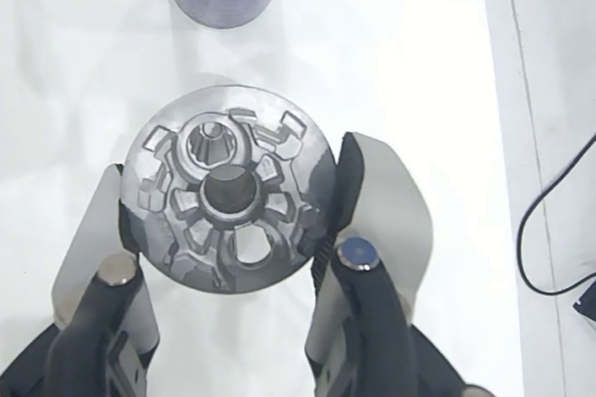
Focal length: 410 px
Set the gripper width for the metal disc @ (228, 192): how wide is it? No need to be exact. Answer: 6 centimetres.
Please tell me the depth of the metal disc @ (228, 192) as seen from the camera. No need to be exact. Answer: 10 centimetres.
